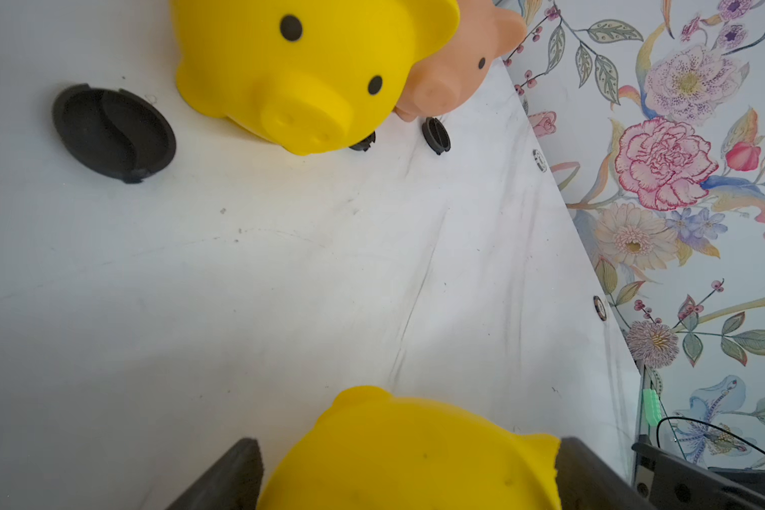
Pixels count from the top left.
**Question:** Shift the hand to face the peach-pink piggy bank @ <446, 77>: how much over and up or down?
**Answer:** 2.4 centimetres right and 9.2 centimetres up.

**Question:** For alignment with the yellow piggy bank @ <301, 50>, what lateral step should the arm take?
**Answer:** I'd say 3.8 centimetres left.

**Question:** tcp to the peach-pink piggy bank @ <446, 77> along the approach axis, how far
**Answer:** Around 19.4 centimetres to go.

**Question:** How far ahead, along the approach direction, is the yellow piggy bank @ <301, 50> from the gripper fingers?
**Answer:** 7.5 centimetres.

